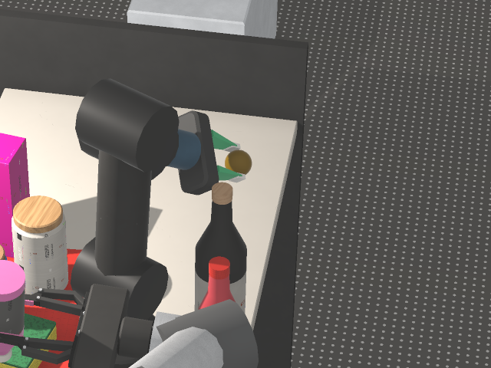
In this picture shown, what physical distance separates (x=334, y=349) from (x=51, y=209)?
4.224ft

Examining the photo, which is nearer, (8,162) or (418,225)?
(8,162)

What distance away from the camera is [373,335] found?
3.996 metres

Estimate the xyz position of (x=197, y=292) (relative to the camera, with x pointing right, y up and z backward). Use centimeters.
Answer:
(-7.1, -16.1, -272.8)

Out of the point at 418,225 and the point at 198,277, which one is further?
the point at 418,225

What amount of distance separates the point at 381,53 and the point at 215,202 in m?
2.259

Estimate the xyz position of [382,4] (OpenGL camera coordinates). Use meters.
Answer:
(0.371, 0.486, -4.994)

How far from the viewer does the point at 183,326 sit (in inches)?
97.43

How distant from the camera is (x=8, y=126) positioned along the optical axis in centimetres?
321.6

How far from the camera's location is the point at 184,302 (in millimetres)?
2880

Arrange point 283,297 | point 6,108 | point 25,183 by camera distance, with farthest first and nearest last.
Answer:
point 283,297 > point 6,108 > point 25,183

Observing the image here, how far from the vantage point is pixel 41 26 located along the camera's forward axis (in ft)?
10.517

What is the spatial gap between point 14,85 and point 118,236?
76.3 cm

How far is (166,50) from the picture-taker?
3.197 metres

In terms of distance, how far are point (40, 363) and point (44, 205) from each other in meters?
0.244

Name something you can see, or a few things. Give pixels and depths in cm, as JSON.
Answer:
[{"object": "ball", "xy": [238, 162], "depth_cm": 285.8}]

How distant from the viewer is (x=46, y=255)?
9.240 feet

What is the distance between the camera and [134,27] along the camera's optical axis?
3.185m
